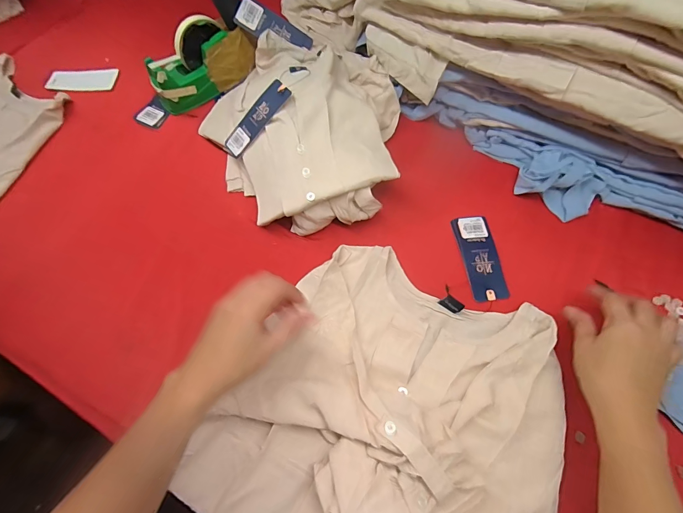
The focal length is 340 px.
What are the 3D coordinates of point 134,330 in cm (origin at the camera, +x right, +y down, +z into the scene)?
(-26.1, 9.4, 42.9)

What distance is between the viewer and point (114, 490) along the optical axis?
263 mm

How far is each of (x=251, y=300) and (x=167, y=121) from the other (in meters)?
0.433

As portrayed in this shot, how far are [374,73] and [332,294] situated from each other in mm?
342

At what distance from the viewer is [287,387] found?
1.224 feet

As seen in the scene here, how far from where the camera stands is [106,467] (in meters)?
0.277

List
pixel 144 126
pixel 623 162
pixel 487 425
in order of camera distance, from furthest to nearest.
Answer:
pixel 144 126
pixel 623 162
pixel 487 425

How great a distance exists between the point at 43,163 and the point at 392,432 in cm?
64.6

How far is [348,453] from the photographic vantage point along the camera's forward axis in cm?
33.6

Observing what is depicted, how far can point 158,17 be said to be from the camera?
73.4 cm

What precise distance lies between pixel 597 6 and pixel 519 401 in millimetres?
395

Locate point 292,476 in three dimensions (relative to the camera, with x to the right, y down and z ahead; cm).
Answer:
(-5.2, 23.2, 36.0)

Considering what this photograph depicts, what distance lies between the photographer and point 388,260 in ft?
1.464

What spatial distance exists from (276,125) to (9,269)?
436 mm

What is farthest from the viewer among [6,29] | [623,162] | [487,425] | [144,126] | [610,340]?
[6,29]

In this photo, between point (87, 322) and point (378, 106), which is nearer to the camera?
point (87, 322)

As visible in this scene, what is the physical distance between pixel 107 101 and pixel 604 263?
0.822 meters

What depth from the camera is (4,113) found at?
604 mm

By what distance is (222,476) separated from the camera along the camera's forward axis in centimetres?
36.0

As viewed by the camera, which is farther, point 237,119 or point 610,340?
point 237,119

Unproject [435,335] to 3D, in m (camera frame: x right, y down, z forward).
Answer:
(0.113, 0.095, 0.411)

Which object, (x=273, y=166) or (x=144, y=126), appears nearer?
(x=273, y=166)

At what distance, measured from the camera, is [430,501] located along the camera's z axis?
31.0 cm
